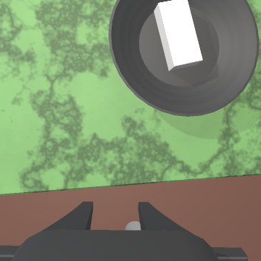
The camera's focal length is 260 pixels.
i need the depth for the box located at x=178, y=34 301 millimeters
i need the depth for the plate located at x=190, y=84 324 millimeters
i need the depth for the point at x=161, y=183 1208 millimeters
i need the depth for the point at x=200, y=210 1236 millimeters
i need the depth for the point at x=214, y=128 331 millimeters
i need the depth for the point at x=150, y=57 316 millimeters
